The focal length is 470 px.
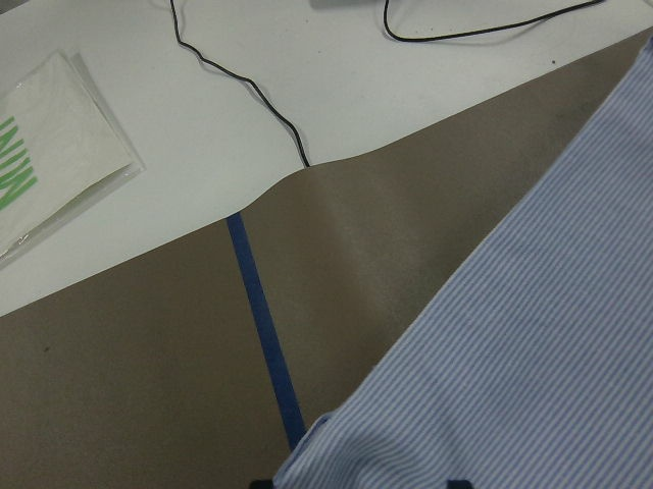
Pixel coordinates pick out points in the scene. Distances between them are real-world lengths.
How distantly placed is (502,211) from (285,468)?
0.17 metres

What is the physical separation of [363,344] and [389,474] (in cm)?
6.8

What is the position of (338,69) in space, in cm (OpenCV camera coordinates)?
(1.2, -18.8, 50.2)

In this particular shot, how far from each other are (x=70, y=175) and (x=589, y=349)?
1.717ft

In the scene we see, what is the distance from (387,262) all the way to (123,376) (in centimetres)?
16.1

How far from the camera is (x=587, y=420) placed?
191 millimetres

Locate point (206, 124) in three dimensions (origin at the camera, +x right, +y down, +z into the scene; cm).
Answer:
(-13.0, -13.2, 51.2)

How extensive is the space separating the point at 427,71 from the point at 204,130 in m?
0.24

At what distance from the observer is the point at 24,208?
0.52 meters

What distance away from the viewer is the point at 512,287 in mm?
216

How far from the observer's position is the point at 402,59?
485 mm

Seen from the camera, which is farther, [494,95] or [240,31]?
[240,31]

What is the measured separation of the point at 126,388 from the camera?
263 millimetres

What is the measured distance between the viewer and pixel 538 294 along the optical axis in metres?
0.21

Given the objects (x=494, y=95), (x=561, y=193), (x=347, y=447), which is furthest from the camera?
(x=494, y=95)

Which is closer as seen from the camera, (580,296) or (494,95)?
(580,296)

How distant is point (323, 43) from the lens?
529 millimetres

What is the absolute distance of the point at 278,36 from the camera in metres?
0.56

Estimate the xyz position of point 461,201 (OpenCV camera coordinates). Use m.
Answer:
(0.076, -0.026, 0.267)

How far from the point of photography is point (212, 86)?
0.54m

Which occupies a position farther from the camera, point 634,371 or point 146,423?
point 146,423

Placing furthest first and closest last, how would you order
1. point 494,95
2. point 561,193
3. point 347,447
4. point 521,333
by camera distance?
point 494,95
point 561,193
point 521,333
point 347,447

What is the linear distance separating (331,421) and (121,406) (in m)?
0.13
